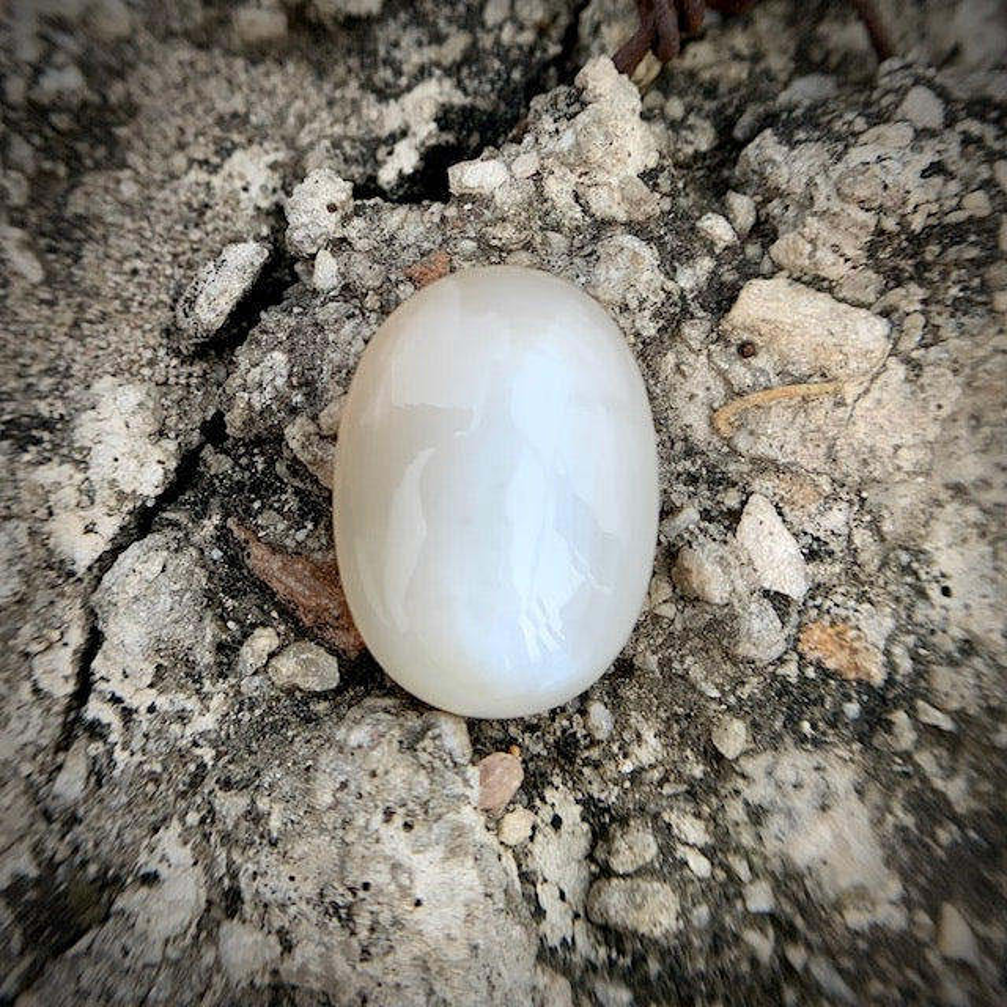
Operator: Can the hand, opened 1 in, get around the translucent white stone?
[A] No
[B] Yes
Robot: [B]
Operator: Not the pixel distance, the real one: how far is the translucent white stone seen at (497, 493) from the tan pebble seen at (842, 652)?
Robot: 0.6 in
